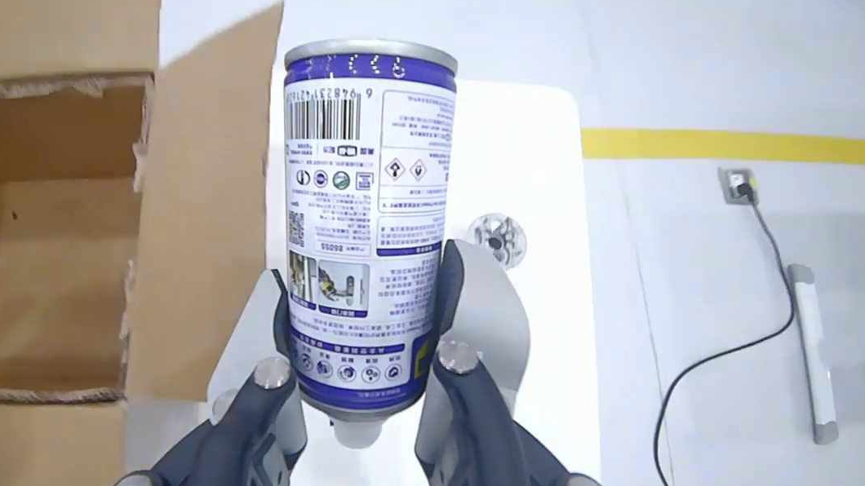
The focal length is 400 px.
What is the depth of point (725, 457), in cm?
91.4
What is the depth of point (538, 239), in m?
0.427
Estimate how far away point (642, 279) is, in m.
1.033
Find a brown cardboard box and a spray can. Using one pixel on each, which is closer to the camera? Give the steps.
Brown cardboard box: at (16, 92), depth ≈ 28.8 cm
Spray can: at (368, 110), depth ≈ 8.9 cm
Depths: 8.9 < 28.8
Closer to the camera: spray can
